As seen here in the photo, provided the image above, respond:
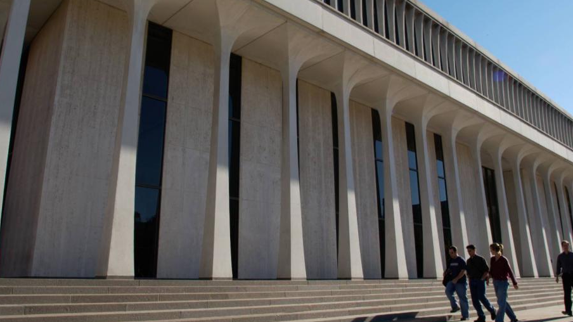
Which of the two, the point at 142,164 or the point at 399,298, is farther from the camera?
the point at 142,164

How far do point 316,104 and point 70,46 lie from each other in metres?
10.5

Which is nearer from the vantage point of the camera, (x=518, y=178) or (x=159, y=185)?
(x=159, y=185)

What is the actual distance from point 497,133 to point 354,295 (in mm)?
20142

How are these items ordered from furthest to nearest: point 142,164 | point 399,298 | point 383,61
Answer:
point 383,61, point 142,164, point 399,298

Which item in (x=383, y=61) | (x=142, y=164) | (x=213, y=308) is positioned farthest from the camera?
(x=383, y=61)

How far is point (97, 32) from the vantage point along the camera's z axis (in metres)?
15.1

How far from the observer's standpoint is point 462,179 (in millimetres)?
28918

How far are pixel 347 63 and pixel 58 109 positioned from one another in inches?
429

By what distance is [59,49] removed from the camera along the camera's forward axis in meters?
14.4

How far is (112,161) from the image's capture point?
13.4 m

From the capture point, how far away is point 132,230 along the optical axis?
11.7 meters

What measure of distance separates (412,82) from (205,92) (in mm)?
9748

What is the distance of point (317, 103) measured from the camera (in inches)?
836

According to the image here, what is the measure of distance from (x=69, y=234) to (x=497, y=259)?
11065mm

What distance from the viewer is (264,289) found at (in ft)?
36.6

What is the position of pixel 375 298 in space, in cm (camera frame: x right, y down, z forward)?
(240, 372, 1252)

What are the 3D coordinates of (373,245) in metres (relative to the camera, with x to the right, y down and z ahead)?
(4.02, 3.90, 21.41)

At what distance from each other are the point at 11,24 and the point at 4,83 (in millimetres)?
1651

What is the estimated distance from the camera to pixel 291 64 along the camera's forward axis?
57.3ft

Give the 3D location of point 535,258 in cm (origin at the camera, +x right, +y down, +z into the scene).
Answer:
(1738, 682, 3222)

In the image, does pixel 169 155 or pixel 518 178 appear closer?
pixel 169 155

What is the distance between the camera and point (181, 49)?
1687 cm
